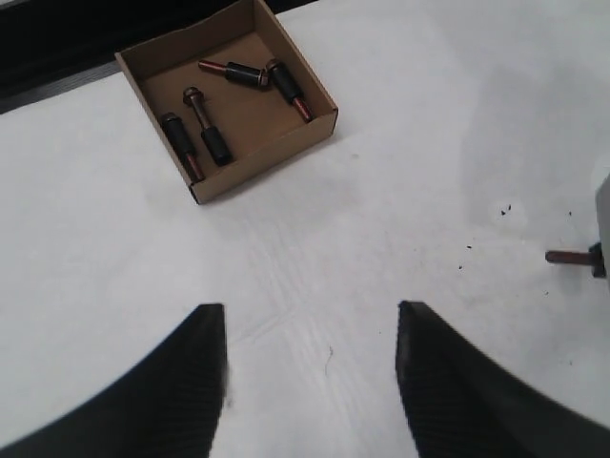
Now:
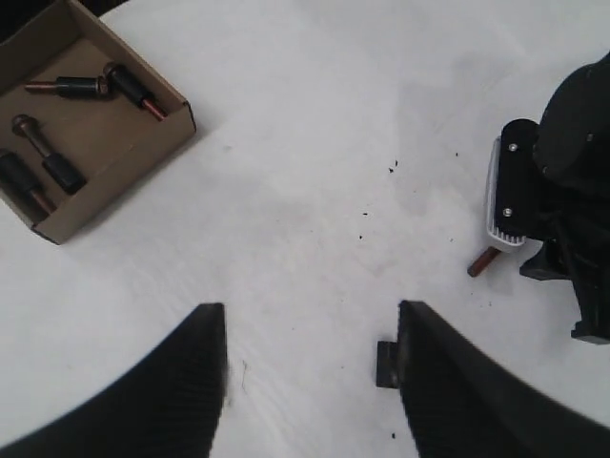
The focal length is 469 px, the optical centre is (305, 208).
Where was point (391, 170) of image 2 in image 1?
[503, 213]
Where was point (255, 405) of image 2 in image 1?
[333, 389]
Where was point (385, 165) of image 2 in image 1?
[498, 207]
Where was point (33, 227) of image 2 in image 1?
[191, 186]
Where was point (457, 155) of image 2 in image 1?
[570, 213]
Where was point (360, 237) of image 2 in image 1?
[460, 267]
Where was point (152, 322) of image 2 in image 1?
[259, 292]
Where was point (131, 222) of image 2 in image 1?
[260, 201]
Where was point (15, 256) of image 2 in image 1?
[162, 205]
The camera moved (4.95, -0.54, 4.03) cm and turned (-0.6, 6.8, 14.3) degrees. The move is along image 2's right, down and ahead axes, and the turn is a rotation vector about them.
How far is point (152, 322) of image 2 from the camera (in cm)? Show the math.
Match in image 1: (259, 292)
Lens distortion: small
With the camera's turn undone = (259, 292) rotated by (0.6, -6.8, -14.3) degrees = (225, 304)
Shift in x = 225 − 152 = 73 px
Pixels from centre = 225 − 305 = -80 px
Depth = (focal length × move right − pixels from centre × move ahead) / shift = (469 × 4.95 − (-80) × 4.03) / 73 = (2321.55 − (-322.4)) / 73 = 2643.95 / 73 = 36.2 cm
